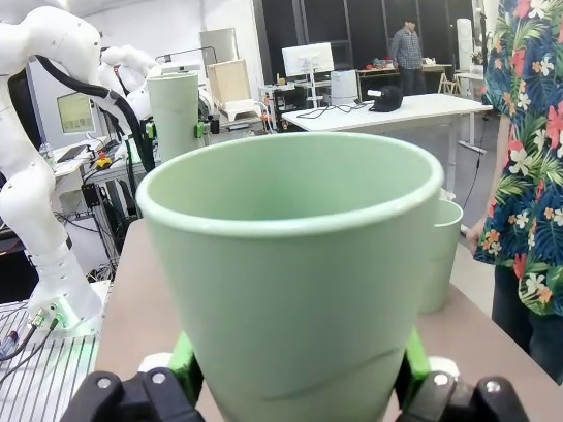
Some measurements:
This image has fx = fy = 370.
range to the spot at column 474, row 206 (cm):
266.4
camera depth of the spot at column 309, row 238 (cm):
6.2
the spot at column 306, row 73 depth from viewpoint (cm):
515.6
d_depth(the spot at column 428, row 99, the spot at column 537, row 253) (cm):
168.2
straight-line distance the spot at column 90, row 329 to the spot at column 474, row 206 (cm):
274.7
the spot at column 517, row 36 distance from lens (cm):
53.3
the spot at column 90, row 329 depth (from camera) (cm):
78.5
